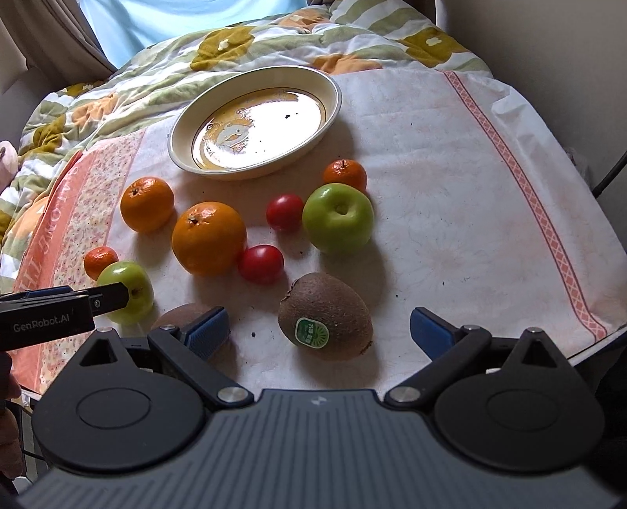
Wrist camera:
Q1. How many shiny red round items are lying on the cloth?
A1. There are two shiny red round items on the cloth.

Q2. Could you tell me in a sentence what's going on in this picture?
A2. A black gripper with blue pads reaches toward assorted fruit and a shallow dish laid out on a patterned cloth, with floral bedding behind.

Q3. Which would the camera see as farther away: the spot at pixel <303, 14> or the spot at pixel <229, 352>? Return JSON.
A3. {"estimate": "spot at pixel <303, 14>"}

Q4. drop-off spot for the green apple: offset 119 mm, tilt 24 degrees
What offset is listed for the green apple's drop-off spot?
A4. The listed offset is 119 mm.

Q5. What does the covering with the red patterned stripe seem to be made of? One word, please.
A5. Fabric

